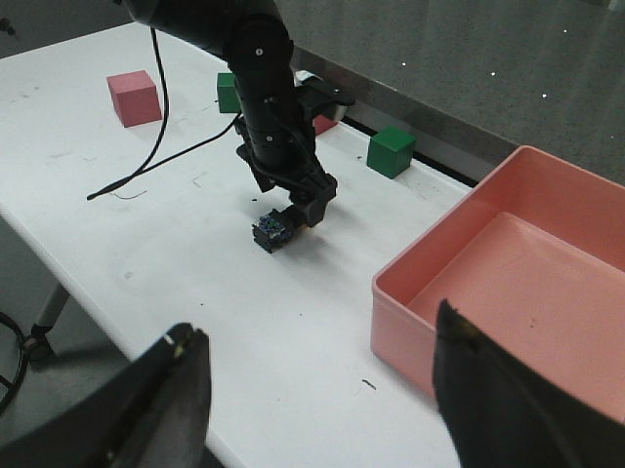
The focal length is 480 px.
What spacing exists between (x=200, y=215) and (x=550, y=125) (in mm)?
473

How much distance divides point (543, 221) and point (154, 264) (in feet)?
1.572

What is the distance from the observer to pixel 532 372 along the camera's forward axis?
0.085 meters

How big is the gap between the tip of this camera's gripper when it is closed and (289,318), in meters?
0.401

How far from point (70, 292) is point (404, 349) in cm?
36.3

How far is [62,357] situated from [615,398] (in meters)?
1.273

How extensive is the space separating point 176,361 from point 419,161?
67.2 cm

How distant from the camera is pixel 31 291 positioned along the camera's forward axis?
1.415m

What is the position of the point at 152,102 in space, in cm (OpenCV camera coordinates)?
(-24.3, -18.6, 74.9)

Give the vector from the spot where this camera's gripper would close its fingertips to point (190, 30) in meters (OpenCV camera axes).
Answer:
(-0.095, -0.182, 0.260)

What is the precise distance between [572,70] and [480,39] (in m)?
0.159

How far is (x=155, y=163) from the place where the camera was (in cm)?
69.4

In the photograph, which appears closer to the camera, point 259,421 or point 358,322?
point 259,421

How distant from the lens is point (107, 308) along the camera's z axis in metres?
0.506

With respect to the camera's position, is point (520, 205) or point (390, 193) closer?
point (520, 205)

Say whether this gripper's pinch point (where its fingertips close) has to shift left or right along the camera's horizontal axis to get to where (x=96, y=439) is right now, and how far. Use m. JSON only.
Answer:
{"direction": "left", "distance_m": 0.033}

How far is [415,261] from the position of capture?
18.90 inches

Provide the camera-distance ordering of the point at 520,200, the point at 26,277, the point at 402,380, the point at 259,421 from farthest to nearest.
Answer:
the point at 26,277
the point at 520,200
the point at 402,380
the point at 259,421

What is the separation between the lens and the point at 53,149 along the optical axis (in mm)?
700

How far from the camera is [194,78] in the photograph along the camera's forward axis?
879 millimetres

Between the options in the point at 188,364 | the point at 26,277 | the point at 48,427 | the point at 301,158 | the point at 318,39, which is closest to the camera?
the point at 48,427

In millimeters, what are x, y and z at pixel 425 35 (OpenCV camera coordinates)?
(200, -323, 836)

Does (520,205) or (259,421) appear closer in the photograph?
(259,421)

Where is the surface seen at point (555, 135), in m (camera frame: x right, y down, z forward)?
(0.315, -0.112, 0.622)

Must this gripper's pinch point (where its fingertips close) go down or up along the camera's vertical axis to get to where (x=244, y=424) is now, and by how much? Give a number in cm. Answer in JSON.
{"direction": "down", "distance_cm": 14.6}

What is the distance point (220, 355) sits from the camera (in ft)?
1.558

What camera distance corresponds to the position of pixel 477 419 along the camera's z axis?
3.54 inches
